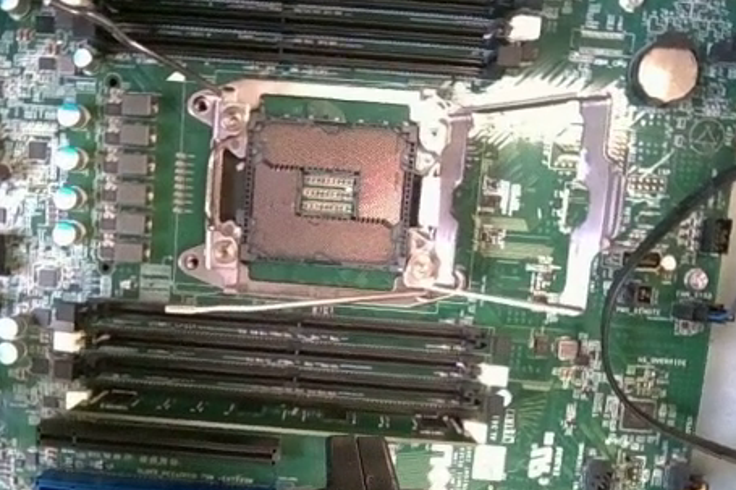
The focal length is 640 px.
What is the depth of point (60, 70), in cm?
22.4
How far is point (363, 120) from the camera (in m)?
0.223
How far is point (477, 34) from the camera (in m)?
0.215
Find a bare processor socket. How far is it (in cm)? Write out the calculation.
Position in the image: (324, 194)
Opposite edges: (209, 184), (451, 199)
Span in the image = √((451 - 209)² + (199 - 184)²) = 242 px
Physical span ≈ 8.5 cm
Depth = focal length · physical span / span in the image = 640 · 8.5 / 242 = 22.5 cm
